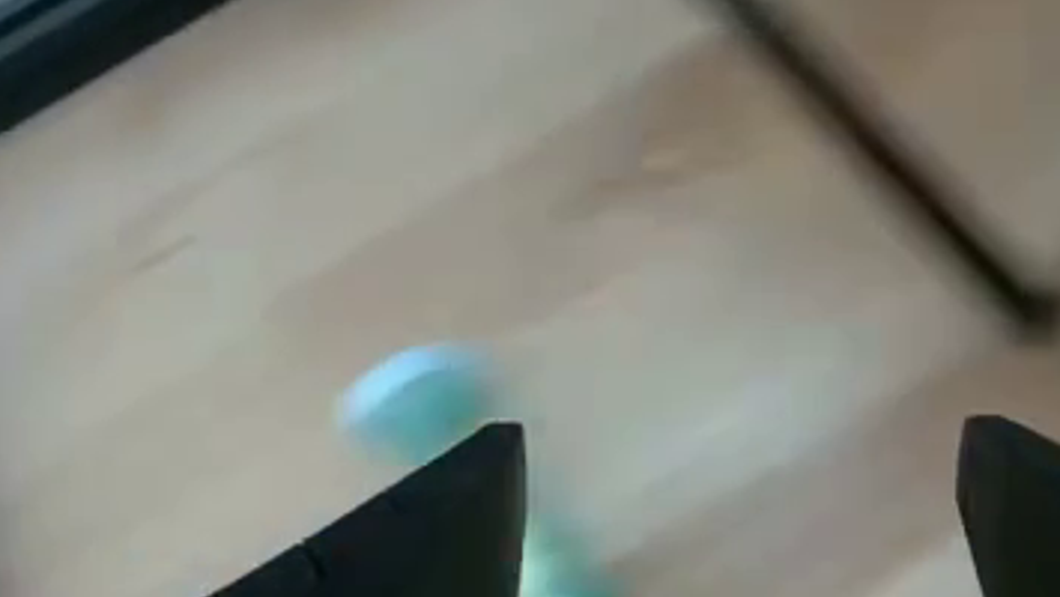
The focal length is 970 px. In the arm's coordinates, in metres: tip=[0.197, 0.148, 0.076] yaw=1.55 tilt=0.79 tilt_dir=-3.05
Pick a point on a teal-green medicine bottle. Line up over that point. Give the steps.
Teal-green medicine bottle: at (413, 407)
Spot straight below the gripper: (759, 583)
Error right in the image ≈ -0.067 m
Error up in the image ≈ 0.034 m
Image right, in the arm's axes = (cos(yaw), sin(yaw)) = (cos(1.55), sin(1.55)) = (0.021, 1.000)
Image up, in the arm's axes = (-sin(yaw), cos(yaw)) = (-1.000, 0.021)
Move = error right × image right + error up × image up = -0.067 × (0.021, 1.000) + 0.034 × (-1.000, 0.021) = (-0.035, -0.066) m
Goal = tip + move = (0.197, 0.148) + (-0.035, -0.066) = (0.162, 0.082) m
Distance to move = √((-0.035)² + (-0.066)²) = 0.075 m
Lined up to begin with (within 0.02 m)? 0.075 ≥ 0.02, so no
